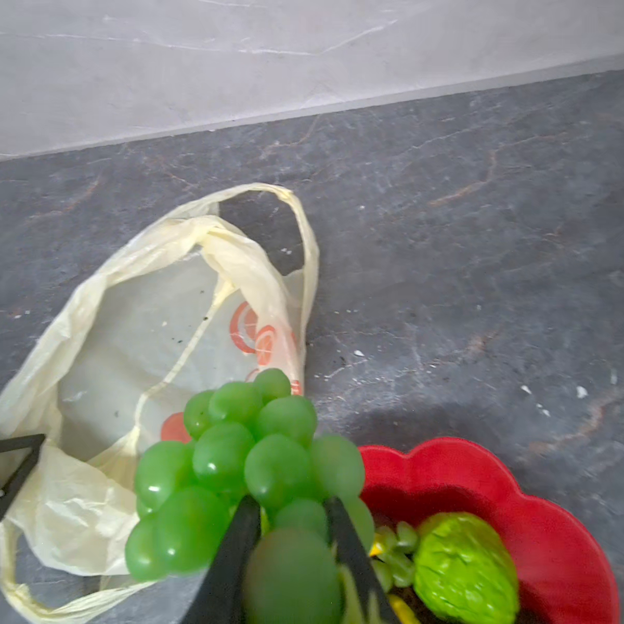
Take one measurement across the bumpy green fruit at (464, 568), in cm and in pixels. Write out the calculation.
True span: about 7.0 cm
Endpoints: (414, 568), (515, 568)
Apparent span = 515 - 414 = 101 px
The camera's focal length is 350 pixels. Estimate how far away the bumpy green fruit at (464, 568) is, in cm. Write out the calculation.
Depth = focal length * true span / apparent span = 350 * 7.0 / 101 = 24.3 cm
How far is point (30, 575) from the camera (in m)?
0.350
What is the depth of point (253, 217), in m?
0.458
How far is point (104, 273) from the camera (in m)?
0.328
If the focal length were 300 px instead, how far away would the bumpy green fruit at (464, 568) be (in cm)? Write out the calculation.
Depth = focal length * true span / apparent span = 300 * 7.0 / 101 = 20.8 cm
